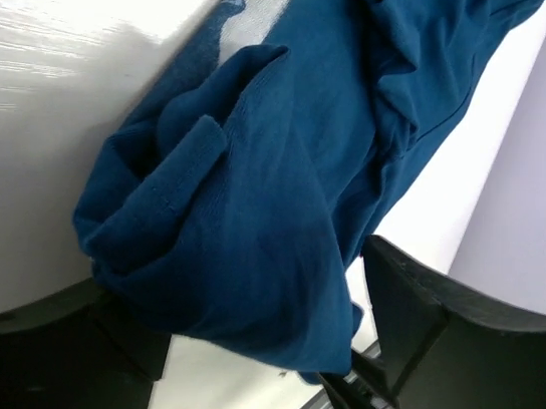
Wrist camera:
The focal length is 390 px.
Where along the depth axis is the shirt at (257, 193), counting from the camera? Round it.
Approximately 11 centimeters

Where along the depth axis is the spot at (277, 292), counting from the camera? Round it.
Approximately 12 centimeters

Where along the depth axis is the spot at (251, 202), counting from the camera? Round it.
Approximately 11 centimeters

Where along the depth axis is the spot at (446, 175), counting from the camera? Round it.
Approximately 43 centimeters

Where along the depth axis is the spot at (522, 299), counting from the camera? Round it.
Approximately 70 centimeters

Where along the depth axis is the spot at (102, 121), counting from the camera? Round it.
Approximately 11 centimeters

